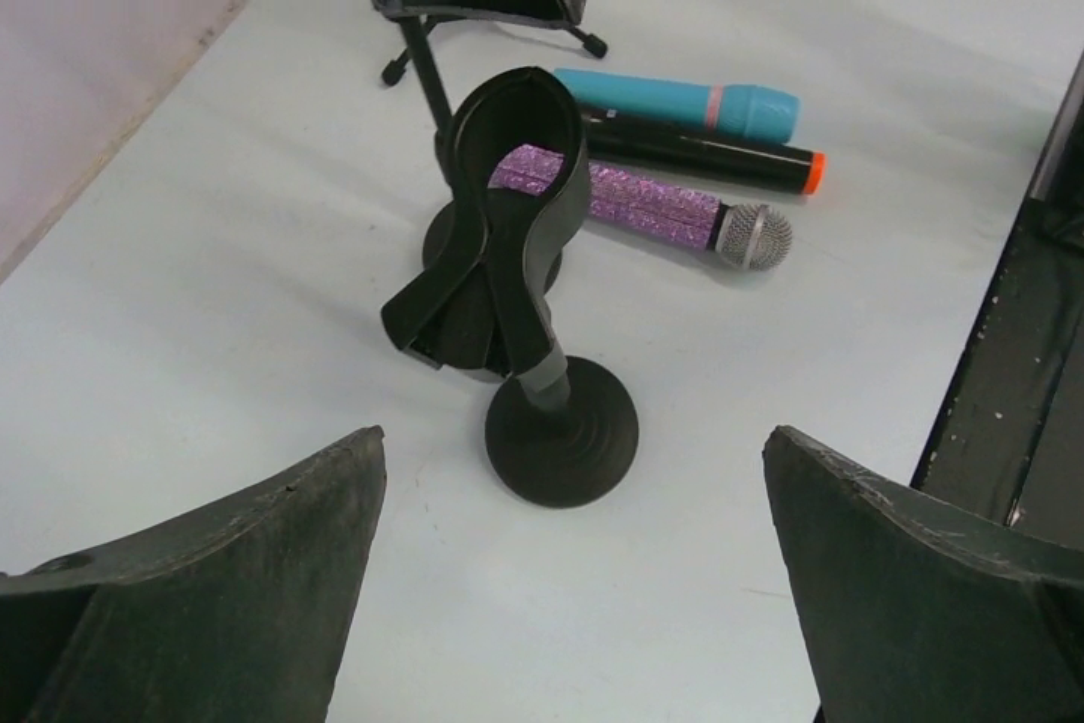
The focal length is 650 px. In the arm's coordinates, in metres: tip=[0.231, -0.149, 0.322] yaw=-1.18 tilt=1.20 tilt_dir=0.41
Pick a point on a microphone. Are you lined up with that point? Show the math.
Microphone: at (750, 112)
Where the gripper would land if lowered straight down: (606, 536)
Offset right in the picture: about 0.120 m
Offset up in the picture: about 0.316 m
Picture right, in the arm's axes = (cos(yaw), sin(yaw)) = (cos(-1.18), sin(-1.18)) = (0.381, -0.925)
Picture up, in the arm's axes = (-sin(yaw), cos(yaw)) = (0.925, 0.381)
Move = offset right * picture right + offset up * picture up = 0.120 * (0.381, -0.925) + 0.316 * (0.925, 0.381) = (0.338, 0.009) m
Target = tip + move = (0.231, -0.149) + (0.338, 0.009) = (0.569, -0.140) m
Distance to move = sqrt(0.338^2 + 0.009^2) = 0.338 m
Lined up (within 0.02 m)? 0.338 >= 0.02, so no
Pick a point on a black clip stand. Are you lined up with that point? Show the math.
Black clip stand: at (465, 317)
Where the gripper would land if lowered straight down: (606, 536)
Offset right in the picture: about -0.034 m
Offset up in the picture: about 0.045 m
Picture right, in the arm's axes = (cos(yaw), sin(yaw)) = (cos(-1.18), sin(-1.18)) = (0.381, -0.925)
Picture up, in the arm's axes = (-sin(yaw), cos(yaw)) = (0.925, 0.381)
Move = offset right * picture right + offset up * picture up = -0.034 * (0.381, -0.925) + 0.045 * (0.925, 0.381) = (0.029, 0.049) m
Target = tip + move = (0.231, -0.149) + (0.029, 0.049) = (0.260, -0.100) m
Distance to move = sqrt(0.029^2 + 0.049^2) = 0.057 m
Lined up (within 0.02 m)? 0.057 >= 0.02, so no
